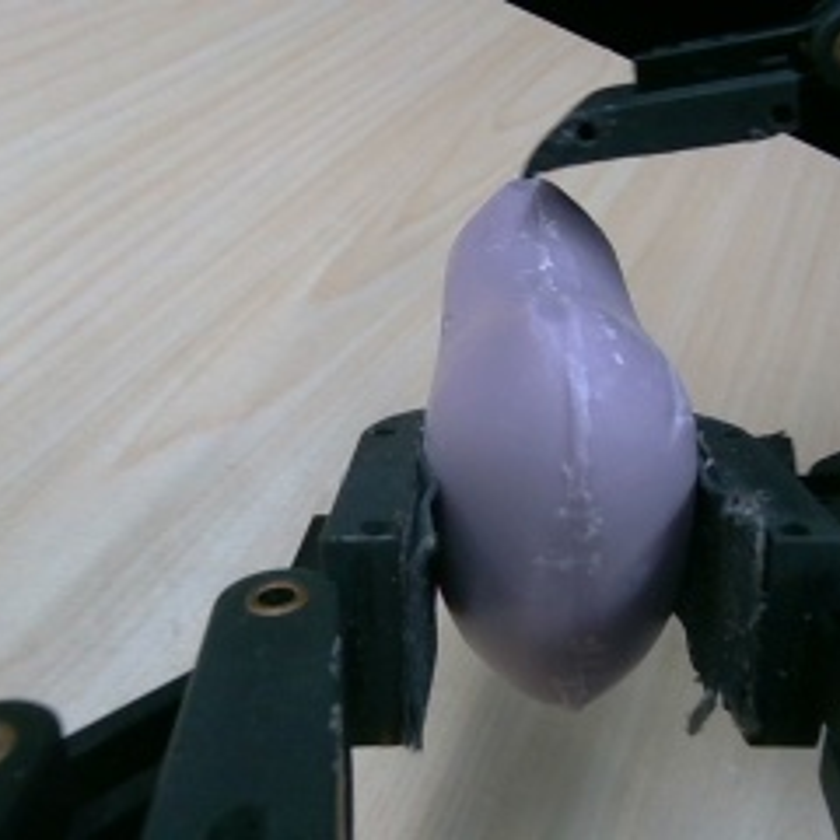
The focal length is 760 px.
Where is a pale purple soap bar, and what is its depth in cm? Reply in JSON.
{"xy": [561, 467], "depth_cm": 7.9}
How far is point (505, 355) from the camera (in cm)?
8.6
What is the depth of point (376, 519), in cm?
7.8
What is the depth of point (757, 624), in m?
0.075
